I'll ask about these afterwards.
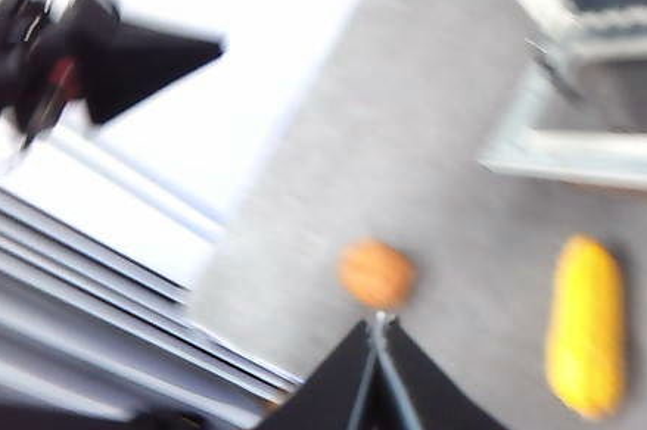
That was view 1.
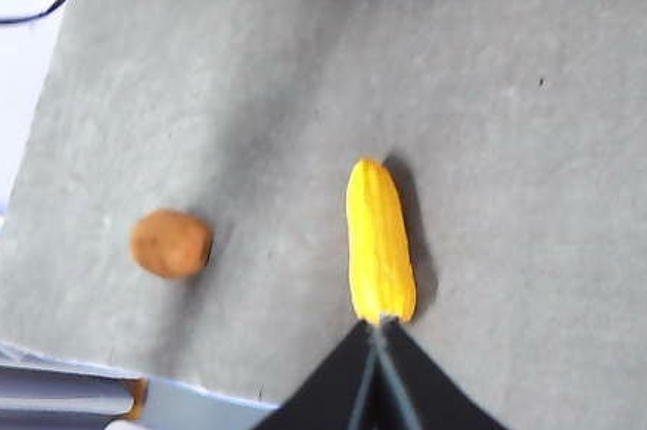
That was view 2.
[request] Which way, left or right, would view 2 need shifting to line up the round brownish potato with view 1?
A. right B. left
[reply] A
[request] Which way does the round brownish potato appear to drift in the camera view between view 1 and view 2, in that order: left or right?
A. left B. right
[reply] A
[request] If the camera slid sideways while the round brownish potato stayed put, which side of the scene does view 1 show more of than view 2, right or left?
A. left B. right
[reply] A
